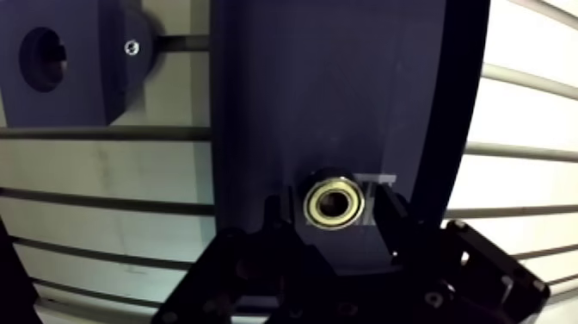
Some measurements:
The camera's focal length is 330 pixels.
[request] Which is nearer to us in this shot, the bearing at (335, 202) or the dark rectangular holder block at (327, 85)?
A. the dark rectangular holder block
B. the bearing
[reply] A. the dark rectangular holder block
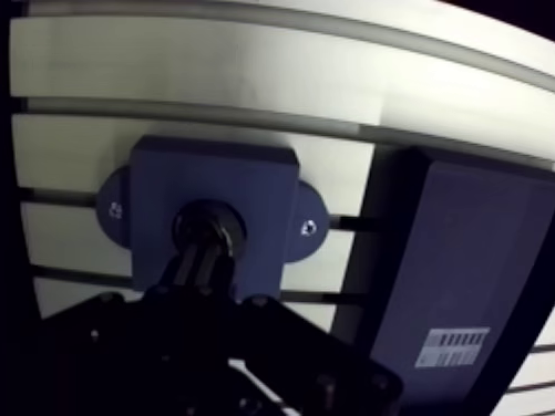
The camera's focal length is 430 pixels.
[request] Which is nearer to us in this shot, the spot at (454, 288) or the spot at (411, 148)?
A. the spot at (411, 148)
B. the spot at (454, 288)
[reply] A. the spot at (411, 148)
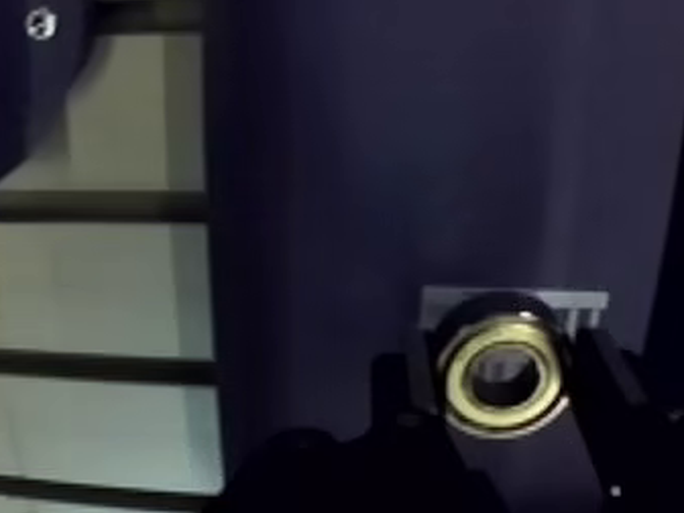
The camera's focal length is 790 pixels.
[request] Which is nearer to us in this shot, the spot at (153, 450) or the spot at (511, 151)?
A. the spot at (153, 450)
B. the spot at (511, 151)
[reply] B. the spot at (511, 151)
